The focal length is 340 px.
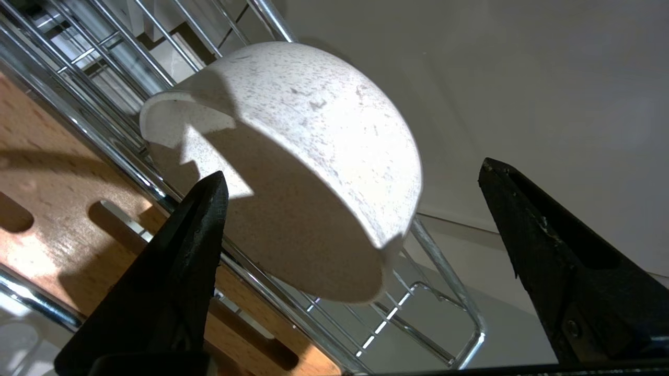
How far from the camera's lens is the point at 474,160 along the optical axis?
0.272m

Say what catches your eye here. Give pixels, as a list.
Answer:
- dish rack (450, 292)
